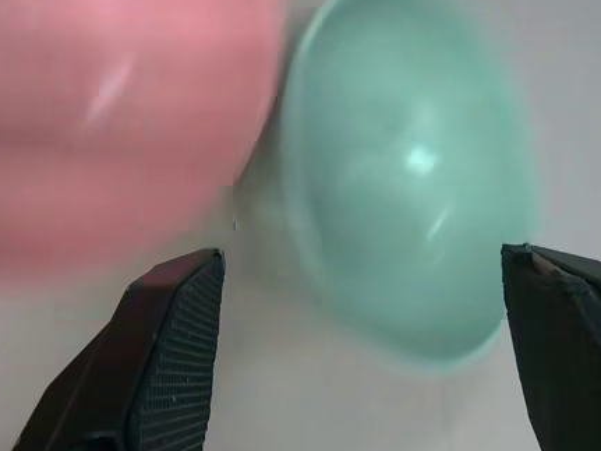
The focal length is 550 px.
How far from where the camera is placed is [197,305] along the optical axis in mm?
84

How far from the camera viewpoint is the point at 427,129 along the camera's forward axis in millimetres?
256

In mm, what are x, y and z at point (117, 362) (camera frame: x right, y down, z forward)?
(-22, 16, 67)

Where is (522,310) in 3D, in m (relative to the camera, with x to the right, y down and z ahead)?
(0.038, 0.014, 0.092)

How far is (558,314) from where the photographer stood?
76mm

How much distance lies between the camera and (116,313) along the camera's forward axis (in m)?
0.075

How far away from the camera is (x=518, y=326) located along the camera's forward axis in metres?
0.095

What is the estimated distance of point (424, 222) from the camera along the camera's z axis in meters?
0.255

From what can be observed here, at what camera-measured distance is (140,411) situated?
0.061 m

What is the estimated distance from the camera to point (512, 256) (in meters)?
0.096

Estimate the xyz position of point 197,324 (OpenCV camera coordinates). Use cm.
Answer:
(-1.6, 1.5, 8.4)

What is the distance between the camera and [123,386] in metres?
0.063
